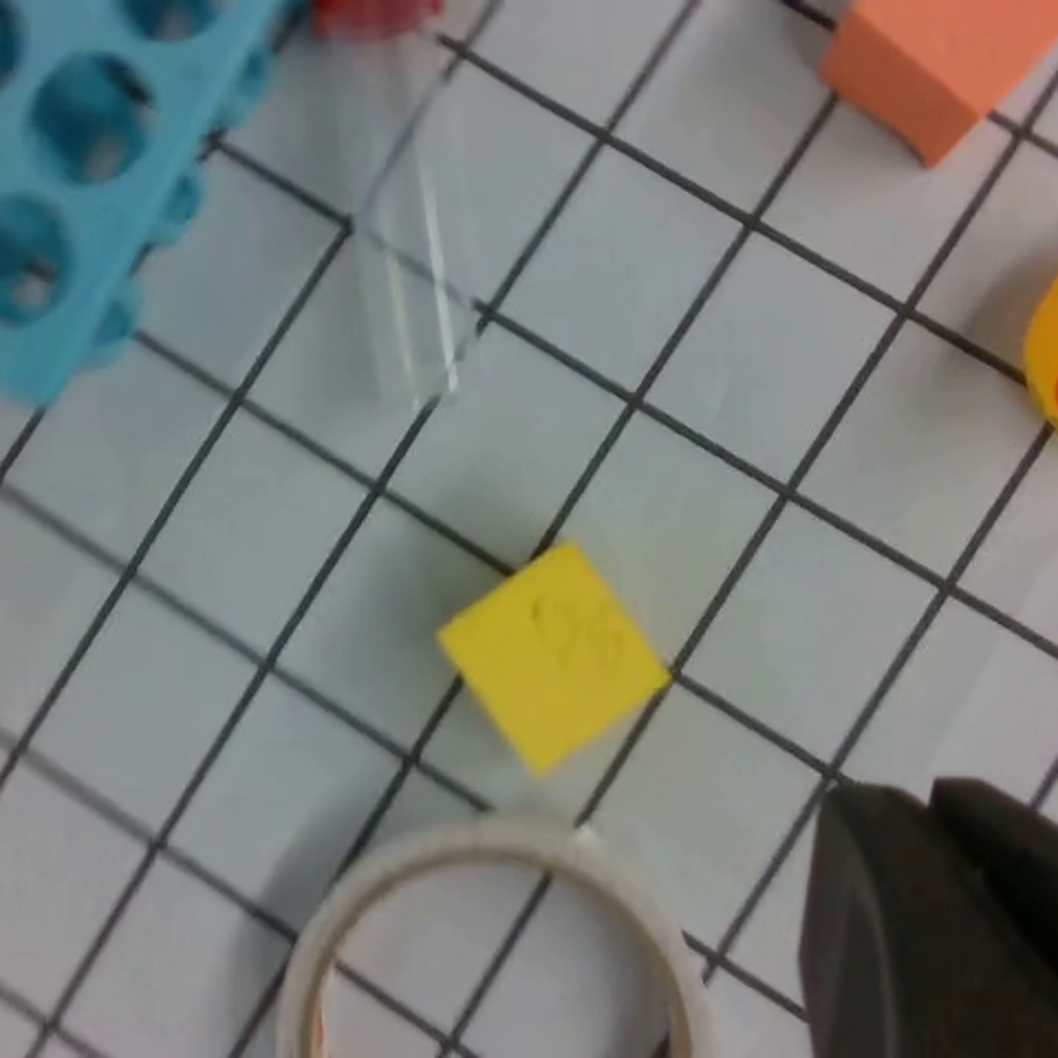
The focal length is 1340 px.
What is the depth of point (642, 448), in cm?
32.2
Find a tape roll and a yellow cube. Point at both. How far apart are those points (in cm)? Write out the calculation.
Tape roll: pixel (578, 858), depth ≈ 29.3 cm
Yellow cube: pixel (547, 651), depth ≈ 28.3 cm
Offset across the image ≈ 4.7 cm
Depth offset = 29.3 − 28.3 = 1.0 cm
Distance = √(offset across the image² + depth offset²) = √(4.7² + 1.0²) = 4.8 cm
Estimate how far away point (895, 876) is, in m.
0.095
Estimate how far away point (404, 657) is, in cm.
32.2
